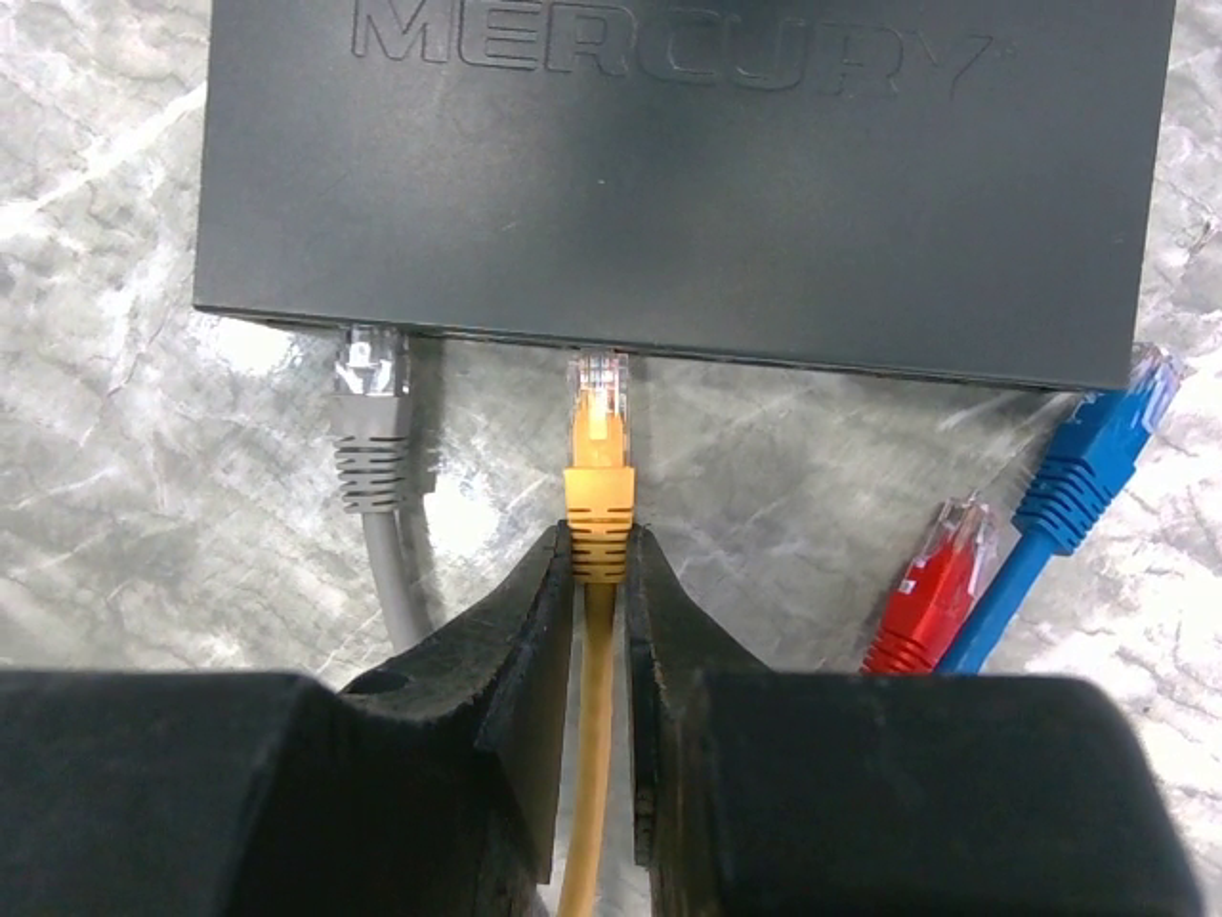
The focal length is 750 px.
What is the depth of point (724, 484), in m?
0.152
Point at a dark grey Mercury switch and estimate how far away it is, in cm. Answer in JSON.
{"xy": [688, 172], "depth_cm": 12.5}
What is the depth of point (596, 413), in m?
0.141
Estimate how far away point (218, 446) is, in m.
0.154
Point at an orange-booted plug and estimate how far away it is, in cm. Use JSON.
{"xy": [602, 430], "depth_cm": 14.1}
